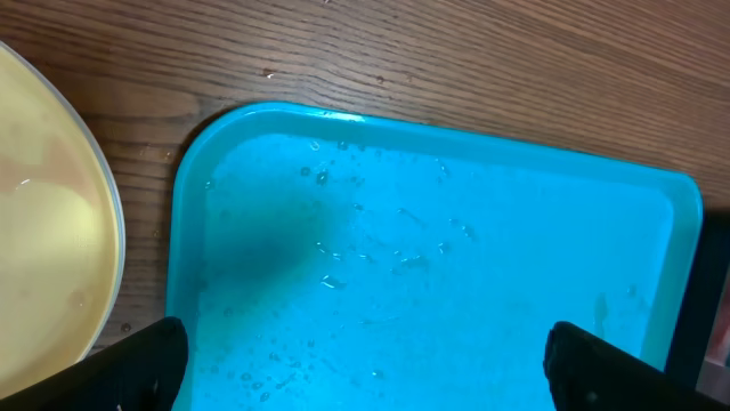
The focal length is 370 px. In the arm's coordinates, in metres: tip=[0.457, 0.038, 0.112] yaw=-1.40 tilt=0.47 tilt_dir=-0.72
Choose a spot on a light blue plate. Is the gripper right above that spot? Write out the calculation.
Light blue plate: pixel (391, 244)
Going straight down, the gripper lands at: (286, 233)
Error right in the image ≈ 0.064 m
Error up in the image ≈ -0.013 m
Image right, in the arm's axes = (cos(yaw), sin(yaw)) = (cos(-1.40), sin(-1.40)) = (0.170, -0.985)
Image up, in the arm's axes = (-sin(yaw), cos(yaw)) = (0.985, 0.170)
Move = error right × image right + error up × image up = 0.064 × (0.170, -0.985) + (-0.013) × (0.985, 0.170) = (-0.002, -0.065) m
Goal = tip + move = (0.457, 0.038) + (-0.002, -0.065) = (0.455, -0.027) m
Distance to move = √((-0.002)² + (-0.065)²) = 0.065 m
Lined up (within 0.02 m)? 0.065 ≥ 0.02, so no
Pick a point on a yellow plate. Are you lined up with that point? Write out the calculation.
Yellow plate: pixel (62, 224)
Going straight down, the gripper lands at: (286, 233)
Error right in the image ≈ -0.098 m
Error up in the image ≈ 0.013 m
Image right, in the arm's axes = (cos(yaw), sin(yaw)) = (cos(-1.40), sin(-1.40)) = (0.170, -0.985)
Image up, in the arm's axes = (-sin(yaw), cos(yaw)) = (0.985, 0.170)
Move = error right × image right + error up × image up = -0.098 × (0.170, -0.985) + 0.013 × (0.985, 0.170) = (-0.004, 0.099) m
Goal = tip + move = (0.457, 0.038) + (-0.004, 0.099) = (0.453, 0.137) m
Distance to move = √((-0.004)² + 0.099²) = 0.099 m
Lined up (within 0.02 m)? 0.099 ≥ 0.02, so no
